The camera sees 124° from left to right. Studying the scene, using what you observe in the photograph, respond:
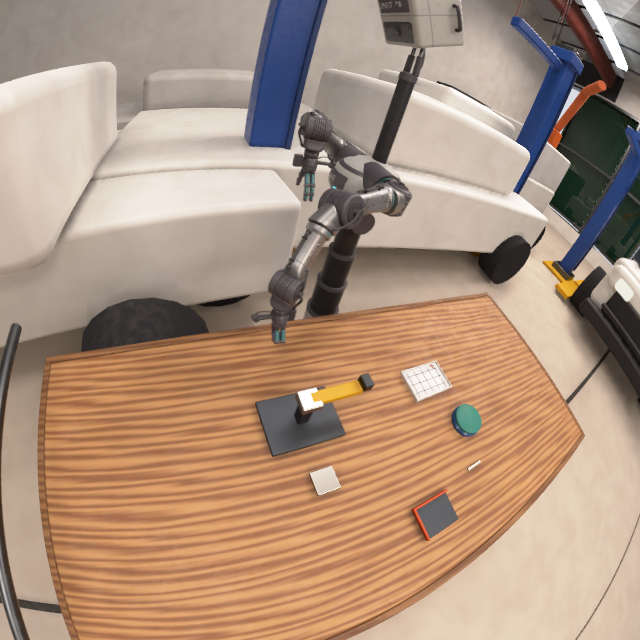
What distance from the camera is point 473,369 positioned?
99.9 cm

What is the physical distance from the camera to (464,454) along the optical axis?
0.758 meters

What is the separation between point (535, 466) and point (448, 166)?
7.442ft

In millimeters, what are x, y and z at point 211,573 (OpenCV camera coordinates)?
(-229, 535, 434)

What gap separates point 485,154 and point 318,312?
2.227m

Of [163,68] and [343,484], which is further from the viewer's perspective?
[163,68]

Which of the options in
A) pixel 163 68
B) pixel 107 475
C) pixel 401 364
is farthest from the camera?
pixel 163 68

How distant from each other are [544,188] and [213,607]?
234.37 inches

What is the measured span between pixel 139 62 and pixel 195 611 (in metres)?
5.958

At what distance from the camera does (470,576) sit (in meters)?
1.099

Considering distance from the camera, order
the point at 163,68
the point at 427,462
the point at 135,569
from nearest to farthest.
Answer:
the point at 135,569 < the point at 427,462 < the point at 163,68

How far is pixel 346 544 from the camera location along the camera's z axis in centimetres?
54.3

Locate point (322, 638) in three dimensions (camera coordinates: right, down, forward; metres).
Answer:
(0.005, 0.686, 0.372)

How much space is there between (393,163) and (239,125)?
1269 mm

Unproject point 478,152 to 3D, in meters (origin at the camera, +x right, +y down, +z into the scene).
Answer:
(1.392, -1.471, 2.057)

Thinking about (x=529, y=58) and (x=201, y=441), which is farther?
(x=529, y=58)

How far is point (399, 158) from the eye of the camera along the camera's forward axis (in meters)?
1.909

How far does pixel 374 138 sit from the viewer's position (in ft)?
6.177

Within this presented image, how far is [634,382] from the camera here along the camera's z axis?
2196 millimetres

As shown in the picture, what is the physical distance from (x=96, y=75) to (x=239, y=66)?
4.143 metres

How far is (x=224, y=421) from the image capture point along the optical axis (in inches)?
26.90

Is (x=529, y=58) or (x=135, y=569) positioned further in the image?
(x=529, y=58)

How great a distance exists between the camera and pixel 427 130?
5.809ft
